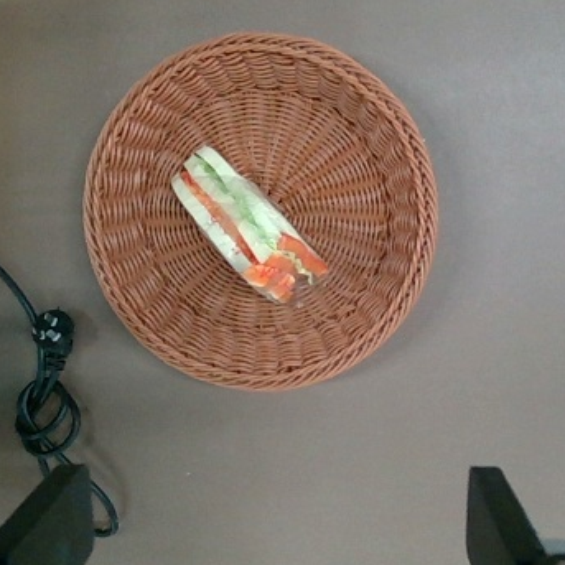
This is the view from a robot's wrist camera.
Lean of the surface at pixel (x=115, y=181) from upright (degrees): 28
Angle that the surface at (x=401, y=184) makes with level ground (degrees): 62
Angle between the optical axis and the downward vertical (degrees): 11
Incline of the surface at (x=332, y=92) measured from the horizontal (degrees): 61
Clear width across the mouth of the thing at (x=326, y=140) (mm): 273
